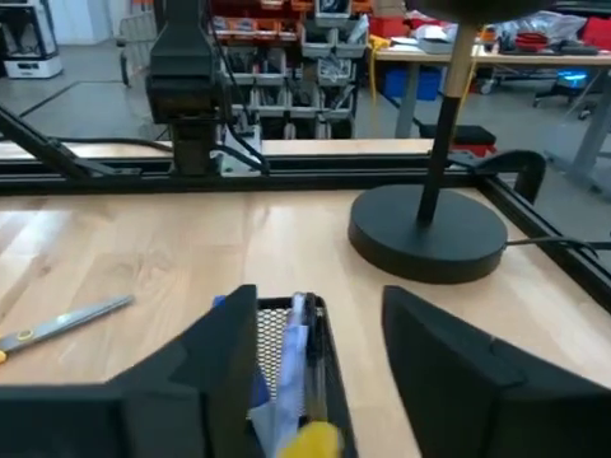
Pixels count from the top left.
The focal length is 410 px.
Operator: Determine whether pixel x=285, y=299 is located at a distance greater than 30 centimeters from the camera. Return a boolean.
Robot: false
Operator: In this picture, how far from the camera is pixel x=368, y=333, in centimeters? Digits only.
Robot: 31.5
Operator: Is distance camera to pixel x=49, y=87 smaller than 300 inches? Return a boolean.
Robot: true
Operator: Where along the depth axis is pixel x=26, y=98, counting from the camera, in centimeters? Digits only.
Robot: 367.3
